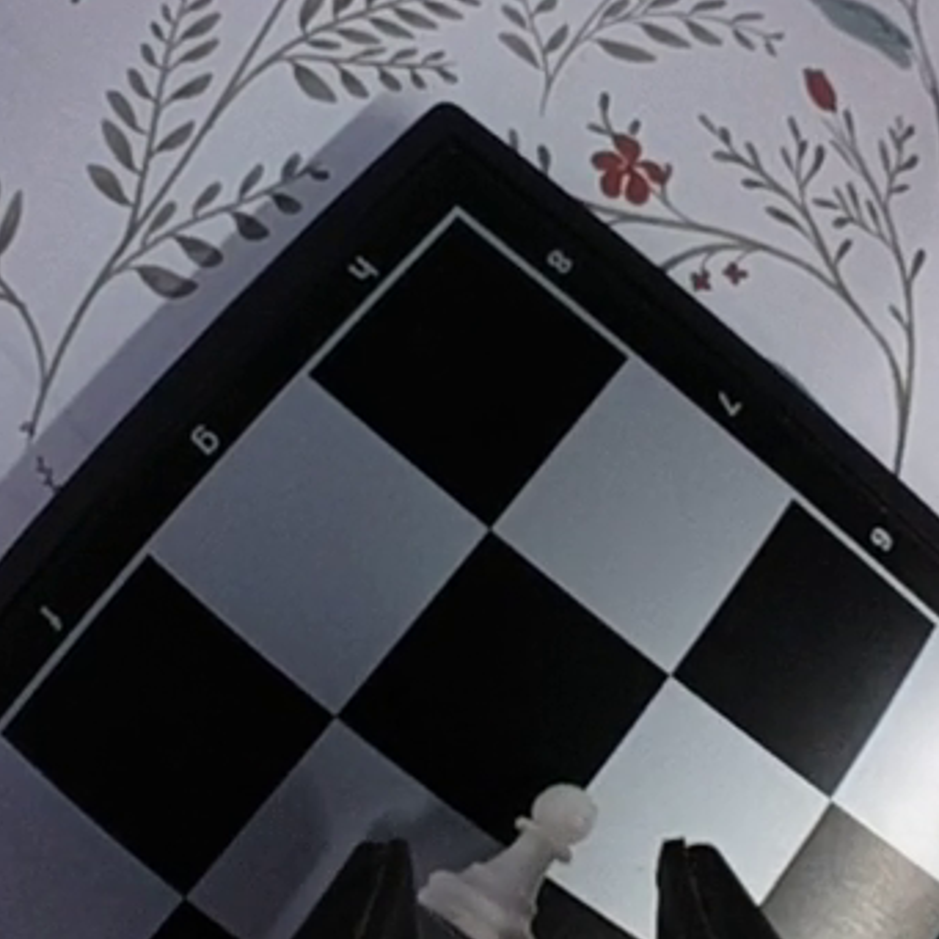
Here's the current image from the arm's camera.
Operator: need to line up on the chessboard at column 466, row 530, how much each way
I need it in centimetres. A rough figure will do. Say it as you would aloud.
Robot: one centimetre to the left, two centimetres up
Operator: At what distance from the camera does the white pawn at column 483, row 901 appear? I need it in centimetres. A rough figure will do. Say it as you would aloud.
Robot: ten centimetres
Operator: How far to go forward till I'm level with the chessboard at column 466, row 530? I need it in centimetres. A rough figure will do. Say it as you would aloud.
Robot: four centimetres
